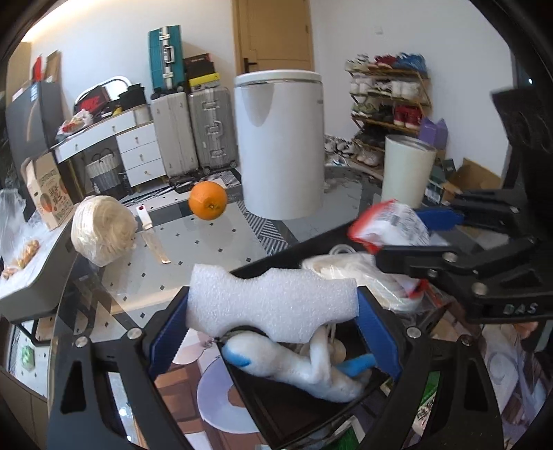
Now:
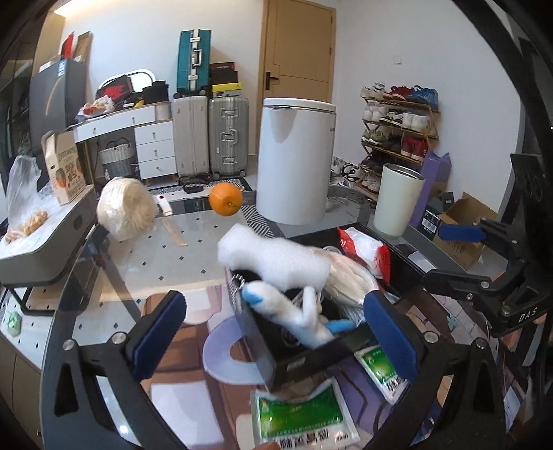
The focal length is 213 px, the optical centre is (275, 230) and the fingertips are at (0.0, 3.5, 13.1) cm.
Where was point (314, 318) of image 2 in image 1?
[326, 374]
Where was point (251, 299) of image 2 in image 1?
[235, 362]
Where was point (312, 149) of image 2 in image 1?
[297, 127]
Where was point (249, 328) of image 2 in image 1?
[240, 385]
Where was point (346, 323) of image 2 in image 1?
[368, 358]
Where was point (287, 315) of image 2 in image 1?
[289, 371]
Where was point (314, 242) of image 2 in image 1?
[318, 248]
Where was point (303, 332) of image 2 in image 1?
[315, 387]
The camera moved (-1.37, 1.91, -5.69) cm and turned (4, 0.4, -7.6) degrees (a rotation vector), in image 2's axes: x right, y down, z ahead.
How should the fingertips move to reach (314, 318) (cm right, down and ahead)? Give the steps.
Same point in image 1: (326, 374)
Lens distortion: too large to triangulate
Depth ≈ 14.1 cm
Right of the camera ≈ 2.8 cm
Down from the camera ≈ 6.3 cm
From the fingertips = (right, down, depth) − fingertips = (2.8, 6.3, 14.1) − (0.0, 3.5, 13.1) = (2.8, 2.8, 1.0) cm
If I closed now, would that point be between the fingertips? no
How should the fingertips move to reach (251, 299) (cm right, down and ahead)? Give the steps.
Same point in image 1: (235, 362)
Lens distortion: too large to triangulate
Depth ≈ 14.0 cm
Right of the camera ≈ -1.6 cm
Down from the camera ≈ 4.8 cm
From the fingertips = (right, down, depth) − fingertips = (-1.6, 4.8, 14.0) − (0.0, 3.5, 13.1) = (-1.6, 1.3, 0.9) cm
If I closed now, would that point be between the fingertips? maybe
